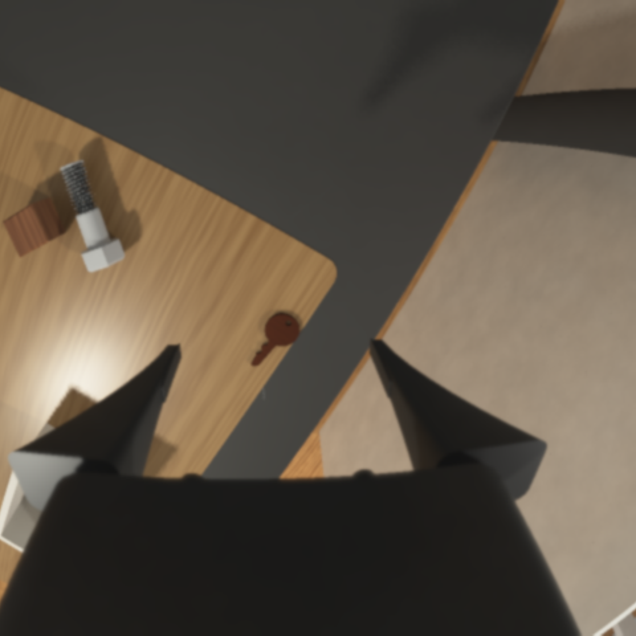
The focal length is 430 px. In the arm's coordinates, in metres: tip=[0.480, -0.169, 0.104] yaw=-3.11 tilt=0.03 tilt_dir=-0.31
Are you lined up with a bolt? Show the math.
Bolt: at (90, 221)
Where the gripper would land: (278, 257)
Offset right in the picture: about -0.112 m
Offset up in the picture: about 0.031 m
Picture right, in the arm's axes = (cos(yaw), sin(yaw)) = (cos(-3.11), sin(-3.11)) = (-1.000, -0.032)
Picture up, in the arm's axes = (-sin(yaw), cos(yaw)) = (0.032, -1.000)
Move = offset right * picture right + offset up * picture up = -0.112 * (-1.000, -0.032) + 0.031 * (0.032, -1.000) = (0.113, -0.027) m
New position = tip + move = (0.480, -0.169) + (0.113, -0.027) = (0.593, -0.196) m
Length of the move = sqrt(0.113^2 + (-0.027)^2) = 0.116 m
Lined up (within 0.02 m)? 0.116 >= 0.02, so no
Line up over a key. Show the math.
Key: at (277, 335)
Where the gripper would land: (278, 257)
Offset right in the picture: about -0.002 m
Offset up in the picture: about -0.053 m
Picture right, in the arm's axes = (cos(yaw), sin(yaw)) = (cos(-3.11), sin(-3.11)) = (-1.000, -0.032)
Picture up, in the arm's axes = (-sin(yaw), cos(yaw)) = (0.032, -1.000)
Move = offset right * picture right + offset up * picture up = -0.002 * (-1.000, -0.032) + (-0.053) * (0.032, -1.000) = (0.000, 0.053) m
New position = tip + move = (0.480, -0.169) + (0.000, 0.053) = (0.480, -0.116) m
Length of the move = sqrt(0.000^2 + 0.053^2) = 0.053 m
Lined up already (within 0.02 m)? 0.053 >= 0.02, so no
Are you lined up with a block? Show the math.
Block: at (33, 227)
Where the gripper would land: (278, 257)
Offset right in the picture: about -0.150 m
Offset up in the picture: about 0.033 m
Picture right, in the arm's axes = (cos(yaw), sin(yaw)) = (cos(-3.11), sin(-3.11)) = (-1.000, -0.032)
Picture up, in the arm's axes = (-sin(yaw), cos(yaw)) = (0.032, -1.000)
Move = offset right * picture right + offset up * picture up = -0.150 * (-1.000, -0.032) + 0.033 * (0.032, -1.000) = (0.151, -0.028) m
New position = tip + move = (0.480, -0.169) + (0.151, -0.028) = (0.631, -0.197) m
Length of the move = sqrt(0.151^2 + (-0.028)^2) = 0.154 m
Lined up (within 0.02 m)? 0.154 >= 0.02, so no
